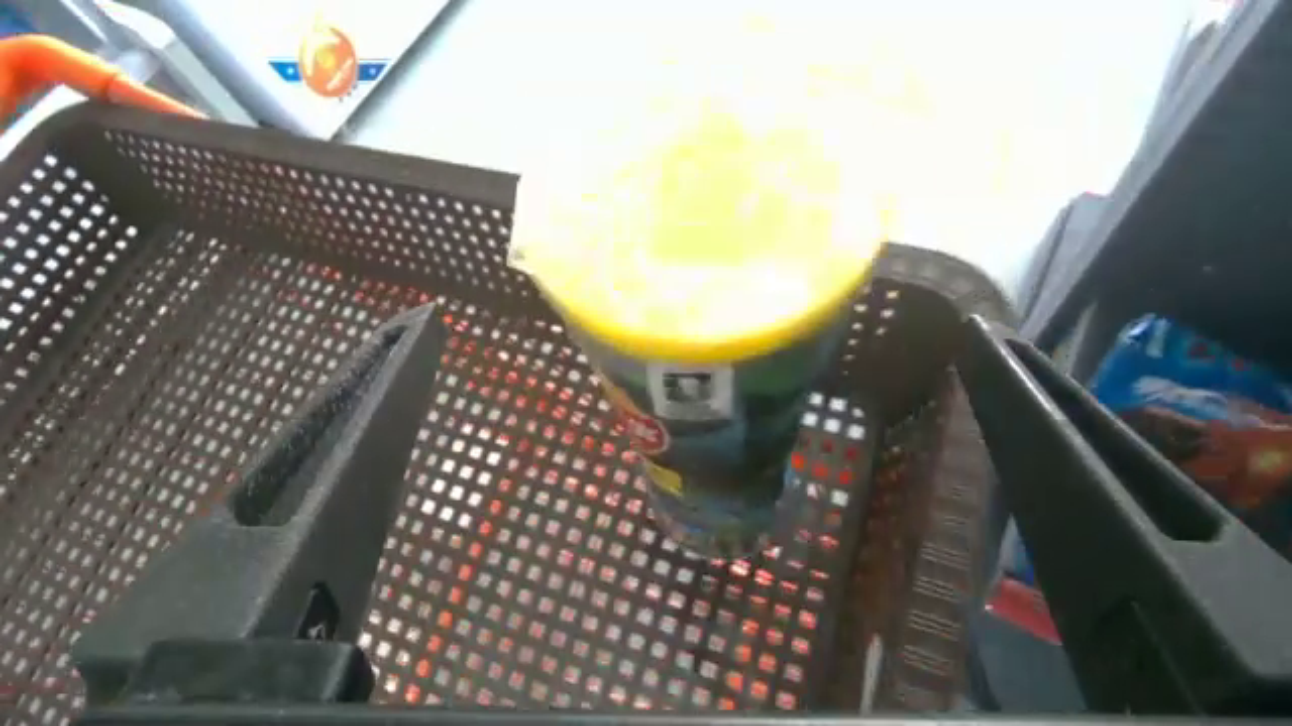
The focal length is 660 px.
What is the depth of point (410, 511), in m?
0.334
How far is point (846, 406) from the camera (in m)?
0.319
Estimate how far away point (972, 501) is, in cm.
21.8
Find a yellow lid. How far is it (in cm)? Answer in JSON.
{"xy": [697, 238], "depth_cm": 11.0}
